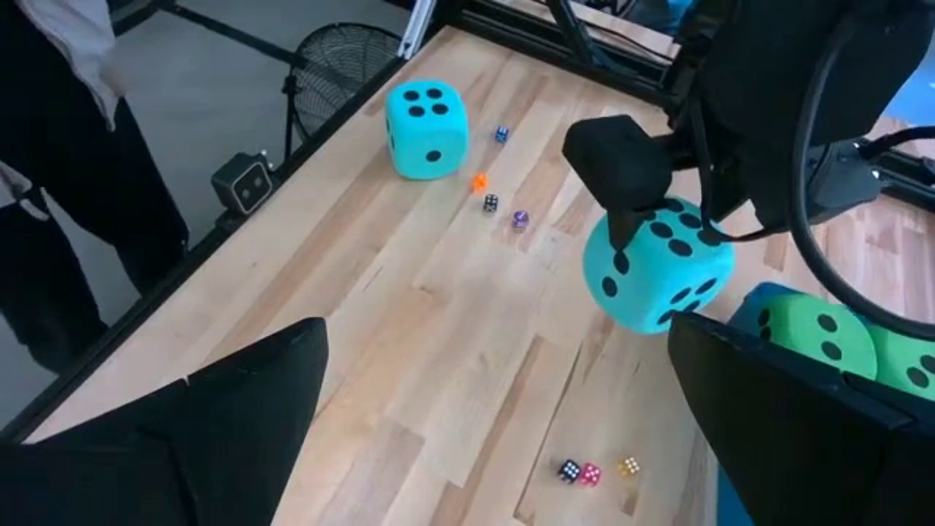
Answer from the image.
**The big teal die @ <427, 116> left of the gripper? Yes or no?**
yes

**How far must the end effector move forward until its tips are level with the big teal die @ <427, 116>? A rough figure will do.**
Estimated 0.42 m.

